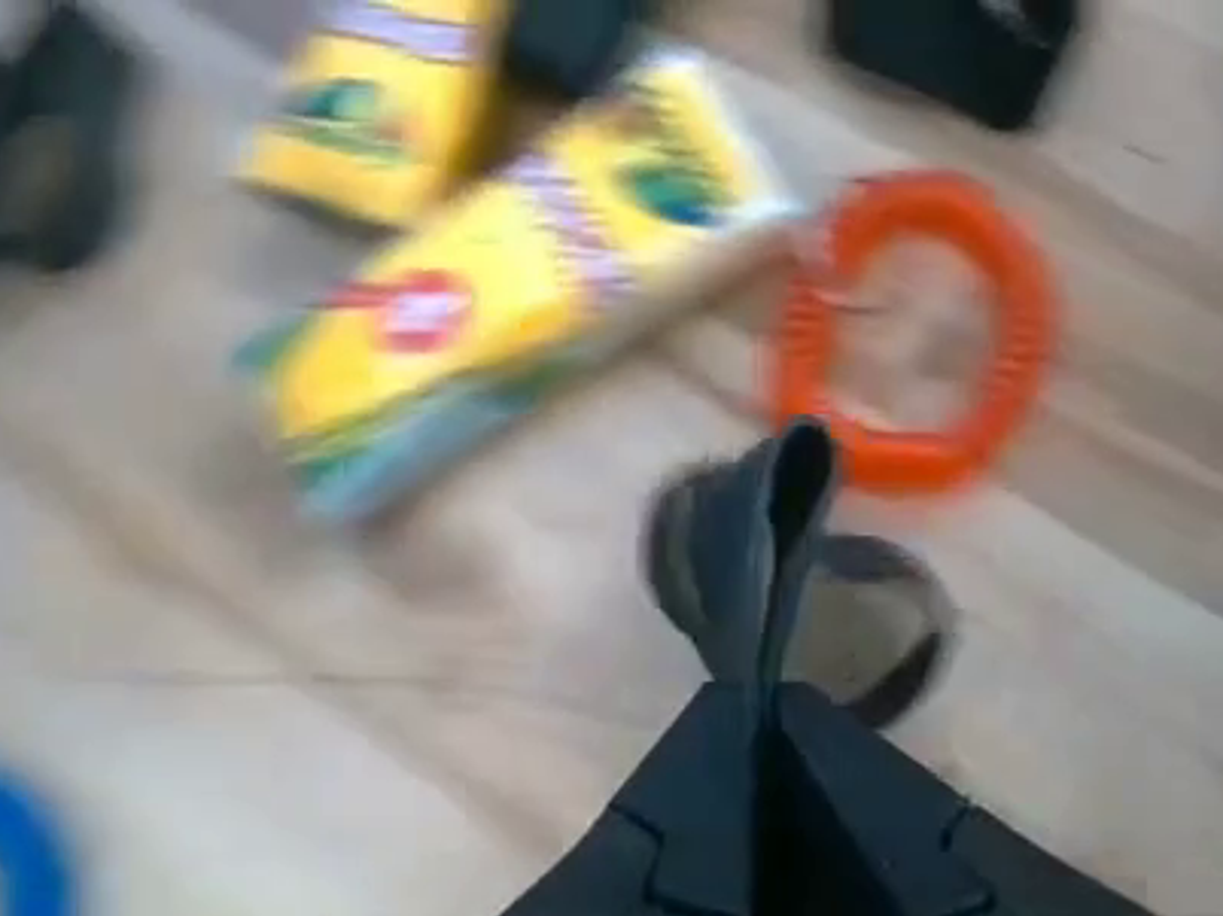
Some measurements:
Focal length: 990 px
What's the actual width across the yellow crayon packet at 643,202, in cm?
3.4 cm or so.
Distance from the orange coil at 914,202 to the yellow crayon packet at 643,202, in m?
Roughly 0.047 m in a straight line.
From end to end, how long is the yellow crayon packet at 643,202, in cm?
It's about 9.3 cm long.
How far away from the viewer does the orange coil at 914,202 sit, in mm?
I'd estimate 170 mm.
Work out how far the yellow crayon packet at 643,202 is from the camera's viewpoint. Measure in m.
Roughly 0.161 m from the viewpoint.
